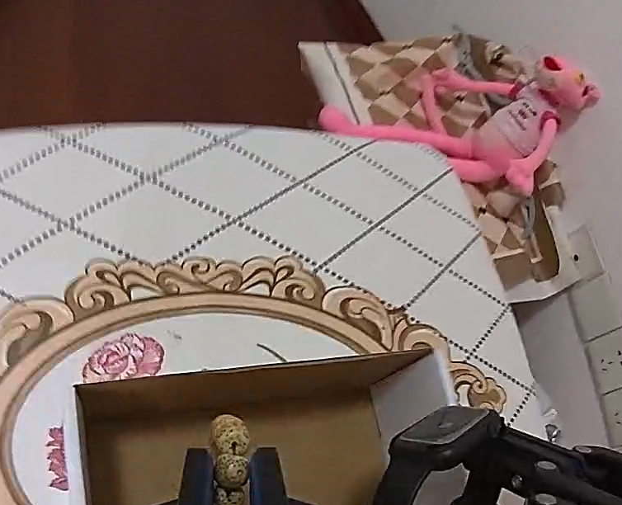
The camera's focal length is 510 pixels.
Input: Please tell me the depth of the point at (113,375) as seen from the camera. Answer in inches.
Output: About 9.9 in.
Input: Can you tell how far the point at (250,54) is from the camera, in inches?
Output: Approximately 45.3 in.
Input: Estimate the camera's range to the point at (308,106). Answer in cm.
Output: The point at (308,106) sits about 112.6 cm away.
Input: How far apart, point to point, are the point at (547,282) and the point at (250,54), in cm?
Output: 82.2 cm or so.
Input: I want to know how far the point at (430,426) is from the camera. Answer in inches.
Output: 7.4 in.
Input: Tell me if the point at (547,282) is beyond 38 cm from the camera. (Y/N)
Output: Y
